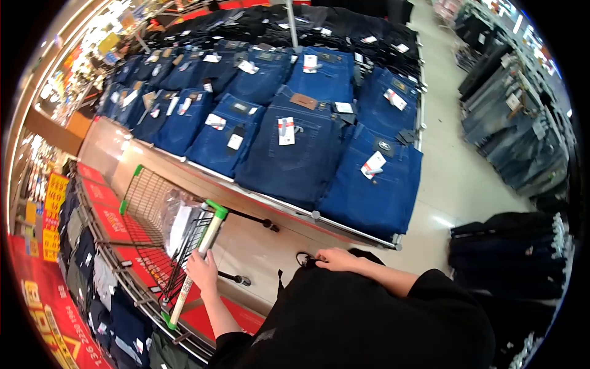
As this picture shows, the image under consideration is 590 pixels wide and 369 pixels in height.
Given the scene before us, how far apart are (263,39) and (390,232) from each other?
1.17 m

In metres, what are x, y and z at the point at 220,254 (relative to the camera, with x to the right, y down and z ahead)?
(-0.555, 0.477, 1.309)

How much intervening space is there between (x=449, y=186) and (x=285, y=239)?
157.6cm

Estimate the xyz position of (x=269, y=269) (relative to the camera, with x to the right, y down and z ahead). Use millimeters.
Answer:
(-172, 554, 1262)

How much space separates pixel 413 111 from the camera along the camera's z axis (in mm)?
640

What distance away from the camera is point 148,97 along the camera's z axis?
2.759 feet

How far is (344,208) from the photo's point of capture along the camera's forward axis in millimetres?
567

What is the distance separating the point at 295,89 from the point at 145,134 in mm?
844

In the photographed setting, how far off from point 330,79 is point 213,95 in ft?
1.73

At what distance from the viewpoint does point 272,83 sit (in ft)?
2.32

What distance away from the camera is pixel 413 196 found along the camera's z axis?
1.753 ft

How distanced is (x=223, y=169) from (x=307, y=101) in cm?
39.5

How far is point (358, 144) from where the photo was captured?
0.57m

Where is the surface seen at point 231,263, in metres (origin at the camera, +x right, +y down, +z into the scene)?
(-0.466, 0.542, 1.294)

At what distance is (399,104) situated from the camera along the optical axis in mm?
620

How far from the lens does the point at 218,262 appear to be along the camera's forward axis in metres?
1.30

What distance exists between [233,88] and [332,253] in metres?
0.77

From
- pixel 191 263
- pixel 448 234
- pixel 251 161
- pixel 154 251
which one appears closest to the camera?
pixel 191 263

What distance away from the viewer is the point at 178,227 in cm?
86.5

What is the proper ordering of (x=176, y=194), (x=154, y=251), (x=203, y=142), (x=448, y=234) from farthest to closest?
(x=448, y=234) → (x=176, y=194) → (x=154, y=251) → (x=203, y=142)

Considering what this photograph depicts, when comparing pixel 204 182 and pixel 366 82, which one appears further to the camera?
pixel 204 182

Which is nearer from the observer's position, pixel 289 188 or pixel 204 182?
pixel 289 188
